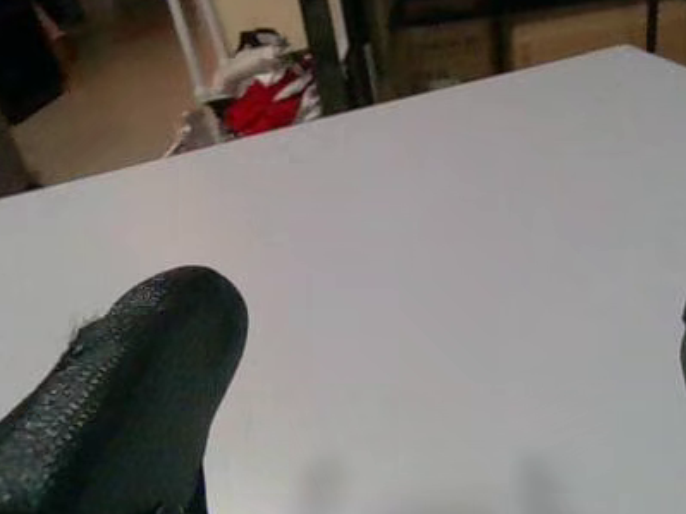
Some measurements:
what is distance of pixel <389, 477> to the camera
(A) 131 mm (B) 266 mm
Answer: (B) 266 mm
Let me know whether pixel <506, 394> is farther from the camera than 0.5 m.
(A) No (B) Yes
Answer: (A) No
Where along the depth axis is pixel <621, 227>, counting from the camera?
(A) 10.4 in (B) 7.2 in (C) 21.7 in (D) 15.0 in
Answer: (D) 15.0 in
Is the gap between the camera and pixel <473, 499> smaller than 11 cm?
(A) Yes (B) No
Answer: (B) No
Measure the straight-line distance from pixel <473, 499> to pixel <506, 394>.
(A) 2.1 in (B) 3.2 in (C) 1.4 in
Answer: (A) 2.1 in
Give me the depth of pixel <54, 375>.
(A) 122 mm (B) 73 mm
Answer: (B) 73 mm
